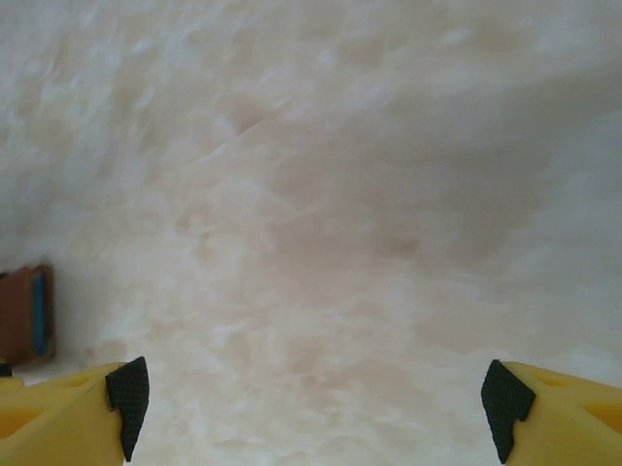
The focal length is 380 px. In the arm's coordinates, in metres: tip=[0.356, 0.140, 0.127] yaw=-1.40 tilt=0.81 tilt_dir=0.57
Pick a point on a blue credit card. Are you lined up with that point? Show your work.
Blue credit card: pixel (40, 313)
Going straight down, the gripper lands at: (397, 362)
Gap right in the picture ≈ -0.259 m
Gap up in the picture ≈ 0.033 m
Picture right, in the arm's axes = (cos(yaw), sin(yaw)) = (cos(-1.40), sin(-1.40)) = (0.170, -0.985)
Picture up, in the arm's axes = (-sin(yaw), cos(yaw)) = (0.985, 0.170)
Move = gap right × picture right + gap up × picture up = -0.259 × (0.170, -0.985) + 0.033 × (0.985, 0.170) = (-0.012, 0.261) m
Target = tip + move = (0.356, 0.140) + (-0.012, 0.261) = (0.344, 0.401) m
Length of the move = √((-0.012)² + 0.261²) = 0.261 m
Lined up (within 0.02 m)? 0.261 ≥ 0.02, so no
